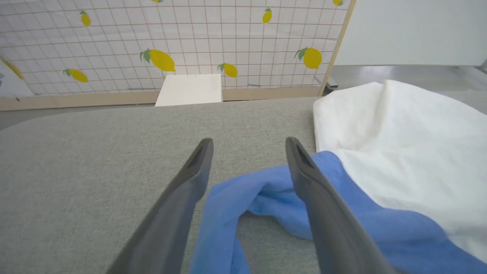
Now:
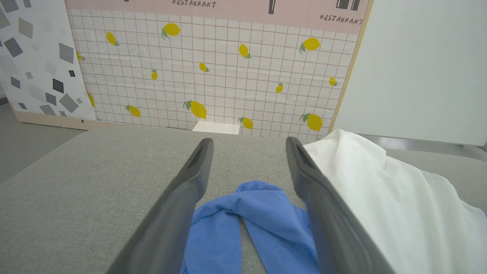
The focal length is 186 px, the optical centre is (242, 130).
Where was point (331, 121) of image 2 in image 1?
[333, 54]
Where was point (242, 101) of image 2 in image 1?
[218, 42]
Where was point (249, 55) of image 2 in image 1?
out of view
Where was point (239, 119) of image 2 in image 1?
[219, 67]
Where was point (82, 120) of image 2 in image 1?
[17, 98]
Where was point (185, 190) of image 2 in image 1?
on the gripper
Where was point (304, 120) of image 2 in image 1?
[300, 57]
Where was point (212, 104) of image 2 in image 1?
[180, 50]
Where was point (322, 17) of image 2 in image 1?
out of view
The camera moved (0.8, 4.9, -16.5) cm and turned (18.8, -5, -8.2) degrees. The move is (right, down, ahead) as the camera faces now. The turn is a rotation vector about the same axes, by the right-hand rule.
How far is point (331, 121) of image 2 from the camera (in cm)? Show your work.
Same point in image 1: (333, 54)
Lens distortion: small
Corrected for the turn = (333, 54) rotated by (-18.8, 5, 8.2) degrees = (353, 131)
Parallax in x = 353 - 331 = 22 px
Pixels from centre = 353 - 242 = 111 px
Depth = (focal length × move right - pixels from centre × move ahead) / parallax = (186 × 0.8 - 111 × (-16.5)) / 22 = (148.8 - (-1831.5)) / 22 = 1980.3 / 22 = 90.0 cm
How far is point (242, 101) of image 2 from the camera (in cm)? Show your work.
Same point in image 1: (218, 42)
Lens distortion: small
Corrected for the turn = (218, 42) rotated by (-18.8, 5, 8.2) degrees = (243, 108)
Parallax in y = 108 - 101 = 7 px, too small to triangulate
Depth ≈ 90.4 cm
